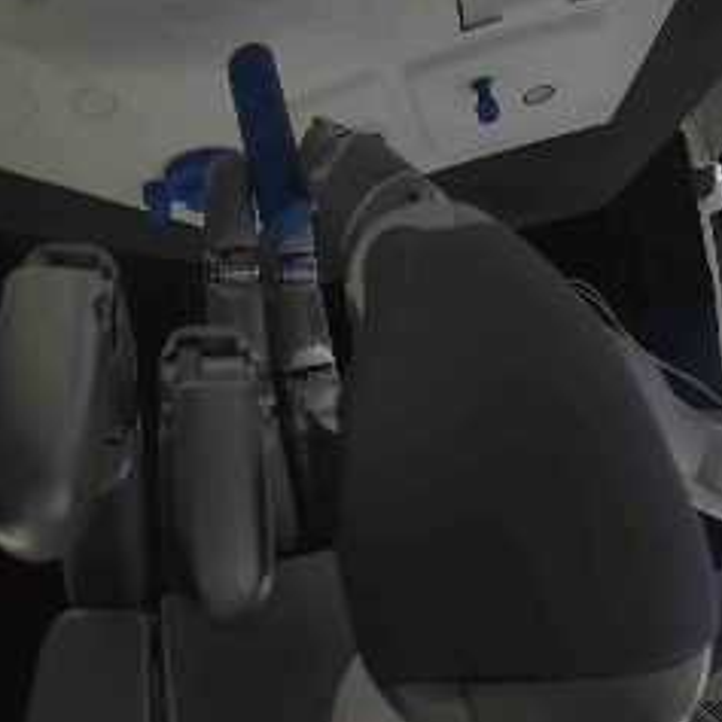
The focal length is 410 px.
pixel (132, 38) or pixel (604, 89) nearer camera: pixel (132, 38)
pixel (592, 62) camera depth: 8.1in
which nearer pixel (708, 132) or pixel (406, 120): pixel (406, 120)
